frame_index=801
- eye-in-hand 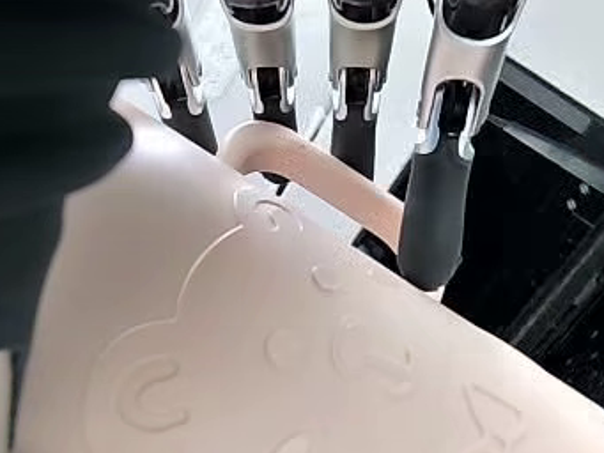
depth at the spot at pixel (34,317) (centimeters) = 6
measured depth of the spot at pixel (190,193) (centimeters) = 9
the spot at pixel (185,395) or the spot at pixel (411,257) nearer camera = spot at pixel (185,395)
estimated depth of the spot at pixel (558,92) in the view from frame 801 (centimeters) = 25
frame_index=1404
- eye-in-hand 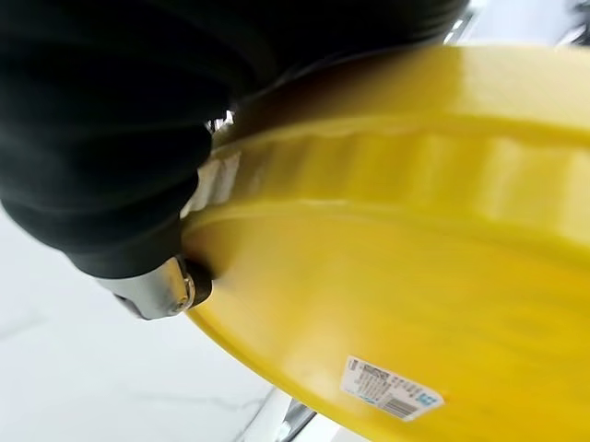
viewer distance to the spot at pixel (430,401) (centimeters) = 15
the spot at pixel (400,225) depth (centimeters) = 5
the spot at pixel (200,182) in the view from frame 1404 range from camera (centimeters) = 9
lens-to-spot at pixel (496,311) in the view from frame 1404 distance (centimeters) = 8
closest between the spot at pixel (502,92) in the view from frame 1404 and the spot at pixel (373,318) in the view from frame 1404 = spot at pixel (502,92) in the view from frame 1404
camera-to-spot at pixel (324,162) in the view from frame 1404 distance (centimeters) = 6
